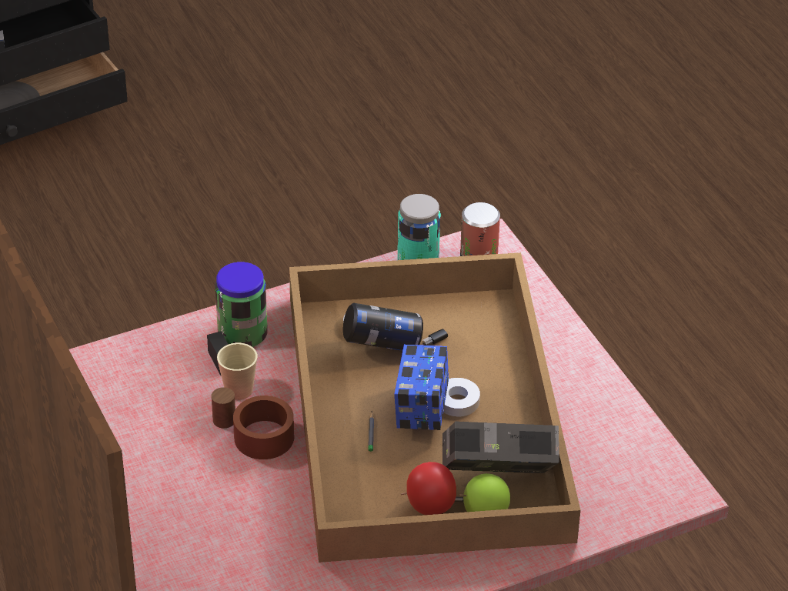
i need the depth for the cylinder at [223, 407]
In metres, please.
The depth is 3.5 m.
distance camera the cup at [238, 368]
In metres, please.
Somewhere near 3.6 m.
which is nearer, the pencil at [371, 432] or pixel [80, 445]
The closer one is pixel [80, 445].
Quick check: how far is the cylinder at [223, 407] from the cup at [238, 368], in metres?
approx 0.1 m
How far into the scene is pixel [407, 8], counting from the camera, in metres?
5.8 m from the camera.
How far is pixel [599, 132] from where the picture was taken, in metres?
5.4 m or so.
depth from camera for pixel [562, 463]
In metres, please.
Roughly 3.4 m.
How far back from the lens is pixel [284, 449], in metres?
3.5 m from the camera.
